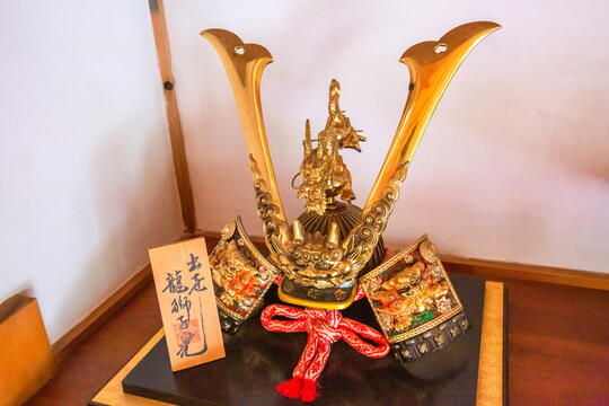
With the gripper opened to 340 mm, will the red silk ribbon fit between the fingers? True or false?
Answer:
True.
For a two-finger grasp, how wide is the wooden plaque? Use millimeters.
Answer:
64 mm.
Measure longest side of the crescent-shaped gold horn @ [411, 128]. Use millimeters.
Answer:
304 mm.
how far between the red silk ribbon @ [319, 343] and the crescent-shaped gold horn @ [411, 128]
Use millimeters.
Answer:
277 mm.
